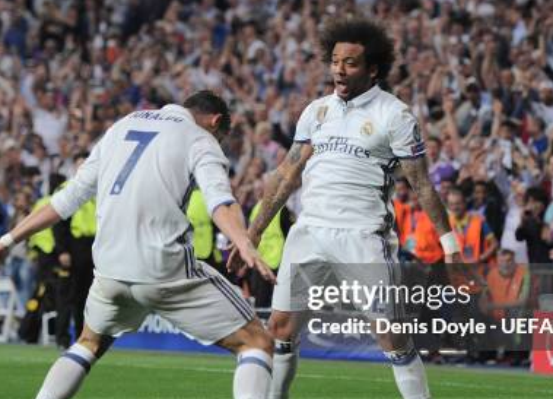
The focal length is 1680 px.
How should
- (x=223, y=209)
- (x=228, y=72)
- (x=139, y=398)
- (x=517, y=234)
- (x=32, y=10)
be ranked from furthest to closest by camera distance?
1. (x=32, y=10)
2. (x=228, y=72)
3. (x=517, y=234)
4. (x=139, y=398)
5. (x=223, y=209)

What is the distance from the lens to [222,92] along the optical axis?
87.4 ft

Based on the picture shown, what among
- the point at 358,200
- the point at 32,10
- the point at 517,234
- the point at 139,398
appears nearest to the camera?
the point at 358,200

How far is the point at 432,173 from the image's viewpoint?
69.7 ft

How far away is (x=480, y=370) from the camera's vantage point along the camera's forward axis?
19.3 meters

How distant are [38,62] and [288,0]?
5.65 meters

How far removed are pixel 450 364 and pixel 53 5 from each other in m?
15.4

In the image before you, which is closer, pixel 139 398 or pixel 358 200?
pixel 358 200

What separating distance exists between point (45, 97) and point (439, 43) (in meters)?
7.82

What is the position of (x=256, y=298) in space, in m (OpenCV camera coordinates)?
(-0.27, 1.32, 22.48)

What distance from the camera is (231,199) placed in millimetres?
8373

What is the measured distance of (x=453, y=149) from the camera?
71.9 ft

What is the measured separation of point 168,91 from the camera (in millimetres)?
27155

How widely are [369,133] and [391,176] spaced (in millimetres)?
381

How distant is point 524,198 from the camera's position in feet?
66.4

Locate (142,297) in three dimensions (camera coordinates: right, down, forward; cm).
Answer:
(-69, 51, 868)

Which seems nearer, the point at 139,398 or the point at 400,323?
the point at 400,323

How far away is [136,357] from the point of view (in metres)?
21.1

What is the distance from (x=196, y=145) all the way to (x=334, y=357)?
43.3 feet

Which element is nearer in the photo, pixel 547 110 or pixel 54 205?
pixel 54 205

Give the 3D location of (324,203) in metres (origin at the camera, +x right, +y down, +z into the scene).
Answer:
(0.28, 0.03, 9.91)

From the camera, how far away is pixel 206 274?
28.8 ft

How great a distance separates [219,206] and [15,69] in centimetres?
2395
